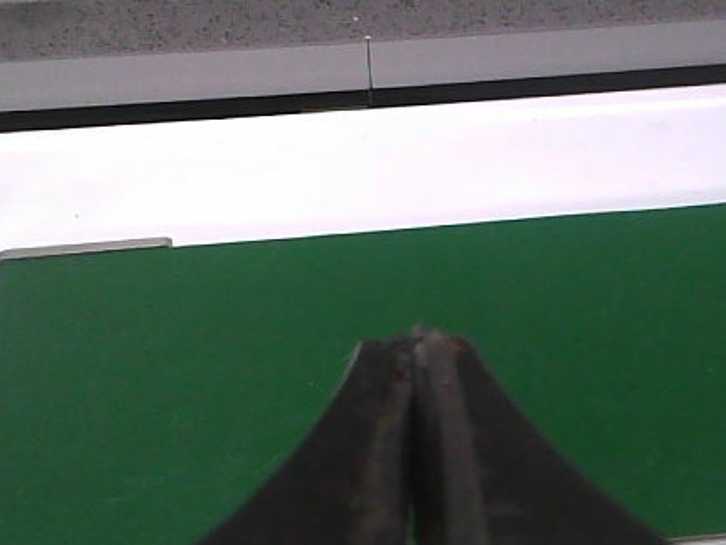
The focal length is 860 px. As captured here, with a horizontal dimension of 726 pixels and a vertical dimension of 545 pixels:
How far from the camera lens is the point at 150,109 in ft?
1.805

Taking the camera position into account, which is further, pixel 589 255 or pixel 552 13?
pixel 552 13

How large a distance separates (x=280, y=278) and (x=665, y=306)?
0.534 feet

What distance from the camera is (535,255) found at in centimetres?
37.6

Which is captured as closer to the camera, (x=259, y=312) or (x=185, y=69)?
(x=259, y=312)

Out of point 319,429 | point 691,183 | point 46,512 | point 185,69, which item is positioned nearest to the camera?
point 319,429

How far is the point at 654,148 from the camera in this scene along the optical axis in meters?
0.509

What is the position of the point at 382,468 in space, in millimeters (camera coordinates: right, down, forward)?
(2, 18, 83)

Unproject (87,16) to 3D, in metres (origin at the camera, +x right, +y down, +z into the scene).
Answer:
(-0.154, -0.143, 0.482)

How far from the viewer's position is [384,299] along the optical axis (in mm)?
367

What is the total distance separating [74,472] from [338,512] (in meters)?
0.276

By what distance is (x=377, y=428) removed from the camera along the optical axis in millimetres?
92

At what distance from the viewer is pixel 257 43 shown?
50.1 cm

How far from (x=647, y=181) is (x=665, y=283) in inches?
5.78

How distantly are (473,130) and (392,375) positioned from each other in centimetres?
44.0

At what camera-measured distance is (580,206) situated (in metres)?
0.483

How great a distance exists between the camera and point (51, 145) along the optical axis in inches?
21.15

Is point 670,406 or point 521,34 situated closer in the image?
point 670,406

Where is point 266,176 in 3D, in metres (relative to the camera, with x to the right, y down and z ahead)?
(-0.057, -0.057, 0.511)

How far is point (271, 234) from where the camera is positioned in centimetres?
48.2

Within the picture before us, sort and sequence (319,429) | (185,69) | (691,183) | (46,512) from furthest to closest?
(185,69)
(691,183)
(46,512)
(319,429)

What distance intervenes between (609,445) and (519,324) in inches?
2.40

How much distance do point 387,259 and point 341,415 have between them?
0.940 feet
